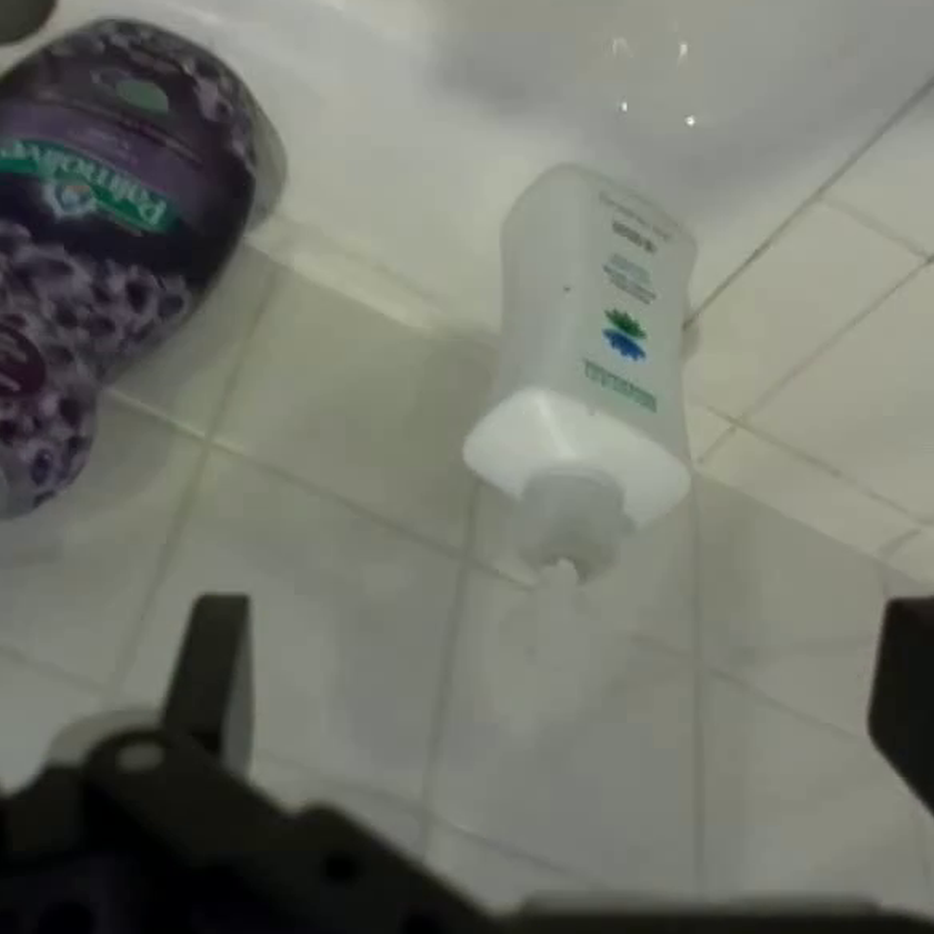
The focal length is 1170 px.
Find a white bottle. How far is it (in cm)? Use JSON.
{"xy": [576, 443], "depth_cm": 36.8}
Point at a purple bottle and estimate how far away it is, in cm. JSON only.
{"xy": [99, 175], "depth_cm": 36.9}
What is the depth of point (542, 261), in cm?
41.9
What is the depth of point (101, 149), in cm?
37.5
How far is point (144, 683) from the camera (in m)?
0.376
